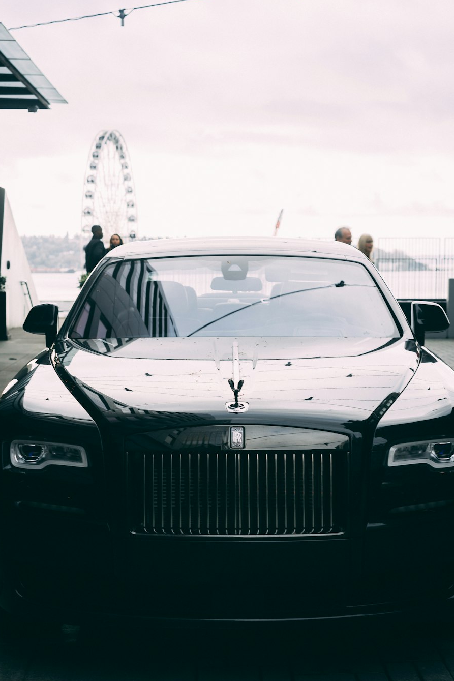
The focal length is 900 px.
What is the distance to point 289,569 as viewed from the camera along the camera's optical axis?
282 cm

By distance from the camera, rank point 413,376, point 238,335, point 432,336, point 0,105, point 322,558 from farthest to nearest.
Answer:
point 432,336, point 0,105, point 238,335, point 413,376, point 322,558

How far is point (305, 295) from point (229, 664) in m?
1.82

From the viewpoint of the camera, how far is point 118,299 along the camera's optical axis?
429 centimetres

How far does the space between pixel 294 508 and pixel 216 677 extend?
673 mm

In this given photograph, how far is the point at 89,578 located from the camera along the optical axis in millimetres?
2890

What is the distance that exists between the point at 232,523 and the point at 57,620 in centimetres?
69

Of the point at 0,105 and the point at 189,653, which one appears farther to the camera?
the point at 0,105

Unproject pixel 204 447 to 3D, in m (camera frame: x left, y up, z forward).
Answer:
(0.07, -0.34, 2.84)

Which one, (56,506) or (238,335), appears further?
(238,335)

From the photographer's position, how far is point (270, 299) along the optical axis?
4.31 meters

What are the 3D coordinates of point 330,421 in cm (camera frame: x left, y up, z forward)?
(-33, -26, 289)

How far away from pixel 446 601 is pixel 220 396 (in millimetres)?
1020

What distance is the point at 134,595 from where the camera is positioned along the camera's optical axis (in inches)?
113

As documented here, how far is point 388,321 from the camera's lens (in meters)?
4.20

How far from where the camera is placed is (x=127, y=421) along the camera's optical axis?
2.91 meters

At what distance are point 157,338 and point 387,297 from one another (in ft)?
3.74

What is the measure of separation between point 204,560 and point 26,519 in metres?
0.60

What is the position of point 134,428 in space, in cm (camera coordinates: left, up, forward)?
(29, -28, 289)

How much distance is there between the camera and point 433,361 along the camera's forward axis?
371 centimetres

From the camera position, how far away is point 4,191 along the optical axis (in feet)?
60.4

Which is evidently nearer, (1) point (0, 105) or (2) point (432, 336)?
(1) point (0, 105)

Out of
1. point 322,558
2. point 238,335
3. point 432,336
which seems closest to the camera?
point 322,558
